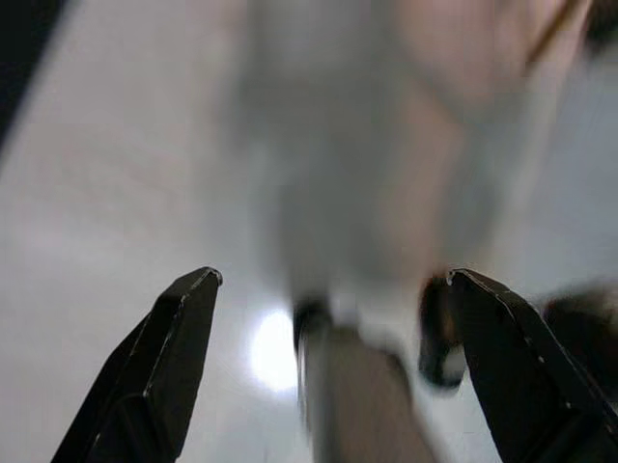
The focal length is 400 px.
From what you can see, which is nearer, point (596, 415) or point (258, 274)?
point (596, 415)

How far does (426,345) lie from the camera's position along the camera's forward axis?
55.8cm

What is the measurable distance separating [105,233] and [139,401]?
0.534 m

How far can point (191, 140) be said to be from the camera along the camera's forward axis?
56.6 centimetres

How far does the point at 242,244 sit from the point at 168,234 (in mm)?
103

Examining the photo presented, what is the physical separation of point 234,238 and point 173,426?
492mm

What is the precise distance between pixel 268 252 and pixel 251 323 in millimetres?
105

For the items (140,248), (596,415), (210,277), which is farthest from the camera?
(140,248)

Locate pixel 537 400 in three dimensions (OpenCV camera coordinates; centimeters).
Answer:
(4.2, 3.2, 7.2)

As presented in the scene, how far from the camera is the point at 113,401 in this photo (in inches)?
2.56

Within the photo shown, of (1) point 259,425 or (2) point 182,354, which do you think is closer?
(2) point 182,354

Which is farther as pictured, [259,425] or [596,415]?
[259,425]

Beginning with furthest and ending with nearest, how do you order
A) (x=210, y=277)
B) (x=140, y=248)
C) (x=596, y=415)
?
1. (x=140, y=248)
2. (x=210, y=277)
3. (x=596, y=415)

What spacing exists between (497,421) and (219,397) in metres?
0.533

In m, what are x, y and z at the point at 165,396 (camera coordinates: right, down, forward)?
(-0.027, 0.032, 0.073)

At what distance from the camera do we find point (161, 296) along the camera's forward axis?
3.44 inches

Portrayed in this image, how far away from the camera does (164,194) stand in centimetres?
55.2

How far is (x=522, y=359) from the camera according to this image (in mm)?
77

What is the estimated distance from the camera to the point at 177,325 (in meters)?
0.080

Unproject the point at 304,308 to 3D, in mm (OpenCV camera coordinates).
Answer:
(-9, 115, 570)

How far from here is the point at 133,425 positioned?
6.7 cm

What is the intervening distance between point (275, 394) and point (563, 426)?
542mm

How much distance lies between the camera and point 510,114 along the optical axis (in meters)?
0.699
